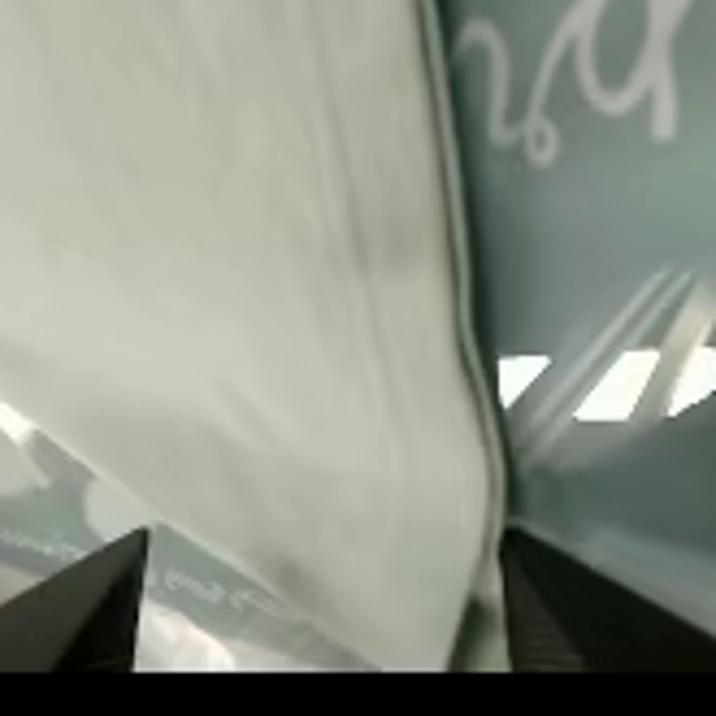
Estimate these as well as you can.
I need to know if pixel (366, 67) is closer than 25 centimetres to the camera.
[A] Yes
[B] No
A
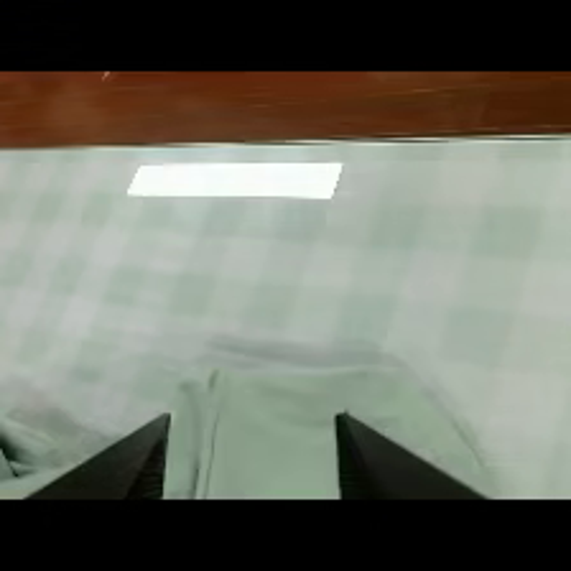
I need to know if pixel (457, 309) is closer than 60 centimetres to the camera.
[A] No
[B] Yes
B
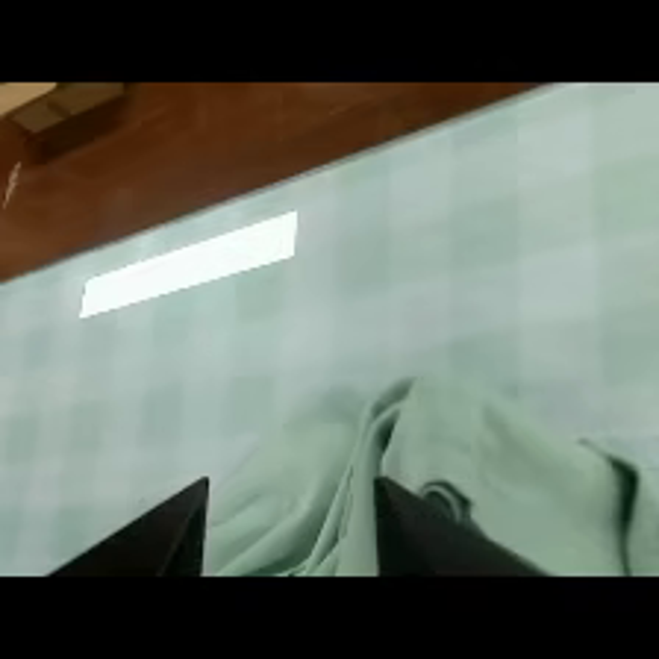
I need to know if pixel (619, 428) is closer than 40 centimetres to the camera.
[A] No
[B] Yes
B
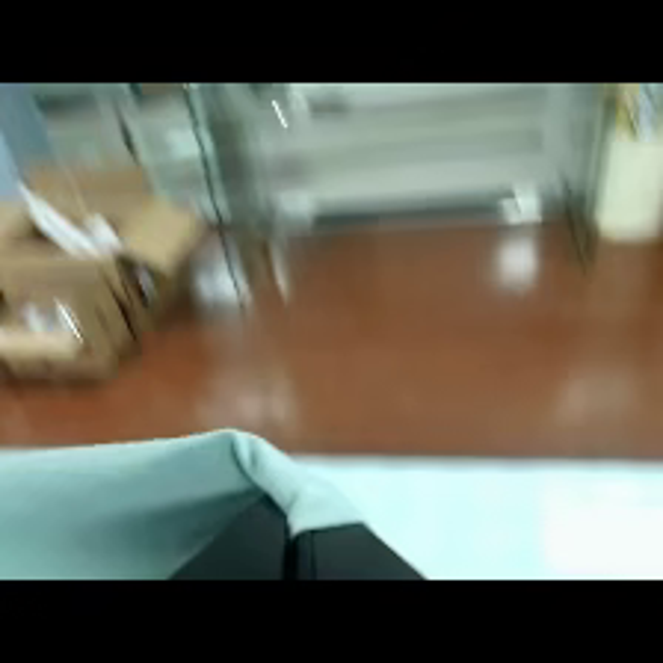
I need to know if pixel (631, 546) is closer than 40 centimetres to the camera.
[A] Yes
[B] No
B
